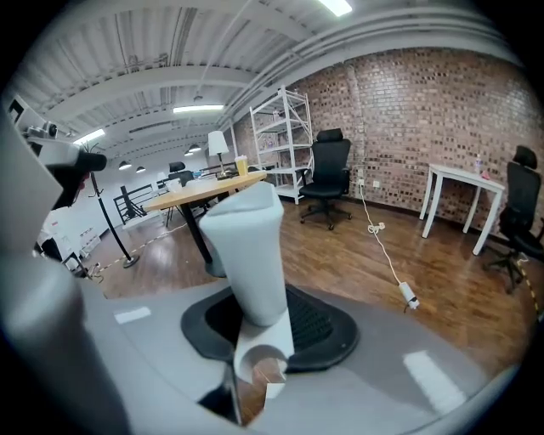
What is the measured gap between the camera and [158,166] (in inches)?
151.49

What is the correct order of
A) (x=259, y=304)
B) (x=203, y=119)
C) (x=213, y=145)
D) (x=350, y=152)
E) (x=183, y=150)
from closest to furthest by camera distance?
(x=259, y=304) → (x=213, y=145) → (x=350, y=152) → (x=203, y=119) → (x=183, y=150)

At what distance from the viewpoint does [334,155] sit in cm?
142.4

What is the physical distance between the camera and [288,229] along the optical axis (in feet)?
5.049

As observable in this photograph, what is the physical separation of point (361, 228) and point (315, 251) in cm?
65.7

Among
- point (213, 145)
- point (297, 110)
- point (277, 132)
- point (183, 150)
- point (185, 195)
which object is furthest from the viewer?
point (183, 150)

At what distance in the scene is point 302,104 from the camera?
192.5cm

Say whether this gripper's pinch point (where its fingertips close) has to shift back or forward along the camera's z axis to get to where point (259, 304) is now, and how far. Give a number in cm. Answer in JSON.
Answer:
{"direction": "back", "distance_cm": 3.3}

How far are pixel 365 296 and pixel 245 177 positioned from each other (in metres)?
1.103

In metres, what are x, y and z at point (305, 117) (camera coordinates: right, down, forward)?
(0.602, -1.808, 2.004)

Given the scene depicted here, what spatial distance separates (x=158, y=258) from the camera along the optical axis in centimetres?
126.8

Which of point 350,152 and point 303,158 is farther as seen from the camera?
point 303,158

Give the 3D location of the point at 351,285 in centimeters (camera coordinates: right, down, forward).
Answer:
(53.6, 48.4, 73.4)

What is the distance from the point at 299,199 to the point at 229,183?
6.404 ft

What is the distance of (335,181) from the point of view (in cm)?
148.9

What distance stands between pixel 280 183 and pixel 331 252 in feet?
8.026

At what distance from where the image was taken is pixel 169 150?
13.335 feet

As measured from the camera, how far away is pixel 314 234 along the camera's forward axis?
1352 mm

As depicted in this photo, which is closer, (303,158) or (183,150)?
(303,158)

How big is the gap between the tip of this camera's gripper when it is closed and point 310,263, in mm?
1007

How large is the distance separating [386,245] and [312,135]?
82.64 inches

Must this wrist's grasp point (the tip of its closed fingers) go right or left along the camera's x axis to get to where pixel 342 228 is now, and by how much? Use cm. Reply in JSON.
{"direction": "right", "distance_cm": 80.5}

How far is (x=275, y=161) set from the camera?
10.047 ft

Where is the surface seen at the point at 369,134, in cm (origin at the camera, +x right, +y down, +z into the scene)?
(136.8, -114.8, 139.2)

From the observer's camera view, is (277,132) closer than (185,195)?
No

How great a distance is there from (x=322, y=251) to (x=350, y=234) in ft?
1.381

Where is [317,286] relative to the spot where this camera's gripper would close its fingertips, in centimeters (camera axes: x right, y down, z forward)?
(31.3, 44.0, 68.5)
